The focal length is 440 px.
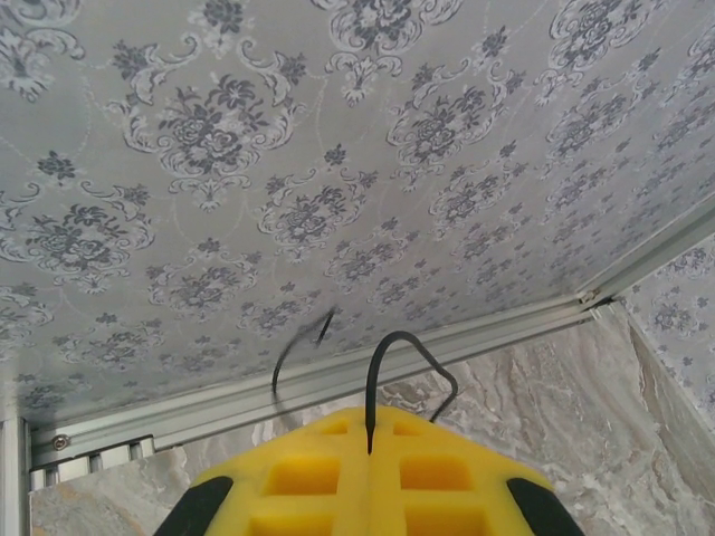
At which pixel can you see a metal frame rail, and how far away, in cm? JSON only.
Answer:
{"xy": [335, 374], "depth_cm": 45.0}

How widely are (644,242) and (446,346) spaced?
31.6cm

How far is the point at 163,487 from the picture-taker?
34.8 centimetres

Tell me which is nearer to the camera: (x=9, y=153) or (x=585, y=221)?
(x=9, y=153)

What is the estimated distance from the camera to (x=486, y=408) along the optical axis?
0.476 meters

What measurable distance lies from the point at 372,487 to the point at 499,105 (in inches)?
8.43

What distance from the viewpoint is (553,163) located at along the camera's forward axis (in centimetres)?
30.3

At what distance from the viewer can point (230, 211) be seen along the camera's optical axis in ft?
0.730

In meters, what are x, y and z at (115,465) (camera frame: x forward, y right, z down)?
(0.352, -0.201, 0.159)

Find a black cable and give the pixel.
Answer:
[398,335]

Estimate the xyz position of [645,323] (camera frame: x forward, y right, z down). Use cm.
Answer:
(63.0, 40.9, 7.9)

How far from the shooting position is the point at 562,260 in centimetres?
51.1

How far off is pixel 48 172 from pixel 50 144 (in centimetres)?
1.4

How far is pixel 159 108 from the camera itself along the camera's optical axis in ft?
0.522

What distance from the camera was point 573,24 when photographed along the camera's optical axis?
0.647 ft

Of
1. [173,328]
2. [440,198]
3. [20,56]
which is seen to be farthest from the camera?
[173,328]

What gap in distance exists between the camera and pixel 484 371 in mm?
501

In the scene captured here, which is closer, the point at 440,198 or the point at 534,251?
the point at 440,198

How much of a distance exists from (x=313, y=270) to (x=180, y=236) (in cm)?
10.5
